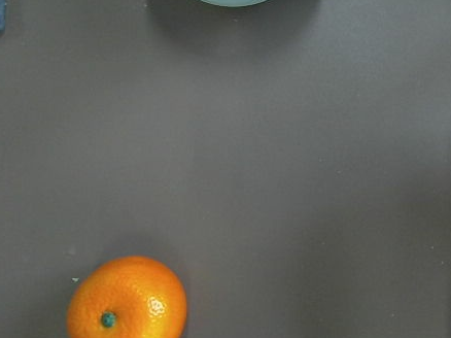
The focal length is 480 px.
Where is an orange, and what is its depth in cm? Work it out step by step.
Pixel: (128, 309)
Edges: (67, 314), (185, 314)
Apparent size = 185 − 67 = 118 px
Actual size ≈ 7.2 cm
Distance from the camera = focal length × actual size / apparent size = 480 × 7.2 / 118 = 29.3 cm
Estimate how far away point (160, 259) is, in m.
0.345
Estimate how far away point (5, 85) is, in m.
0.376
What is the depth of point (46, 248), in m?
0.354
